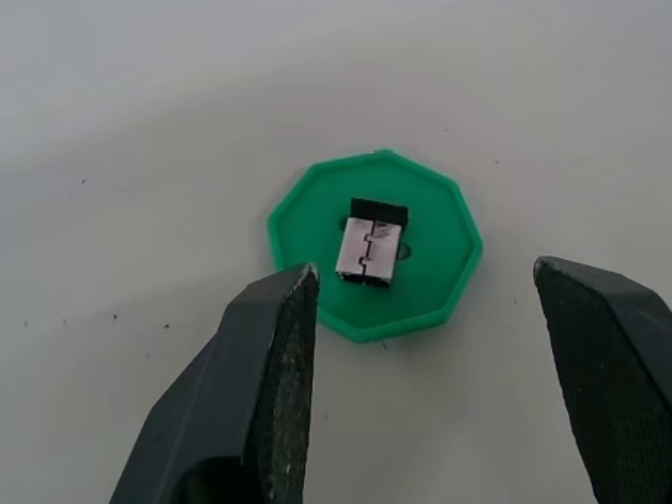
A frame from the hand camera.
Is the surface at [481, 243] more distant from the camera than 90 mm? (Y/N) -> Y
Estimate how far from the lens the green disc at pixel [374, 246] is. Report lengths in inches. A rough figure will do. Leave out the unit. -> 5
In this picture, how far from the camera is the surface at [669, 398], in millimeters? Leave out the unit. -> 59
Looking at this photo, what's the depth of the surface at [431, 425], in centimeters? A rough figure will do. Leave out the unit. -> 11
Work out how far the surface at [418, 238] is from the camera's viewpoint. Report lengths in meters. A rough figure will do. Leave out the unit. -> 0.13
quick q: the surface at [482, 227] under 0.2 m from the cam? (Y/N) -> Y
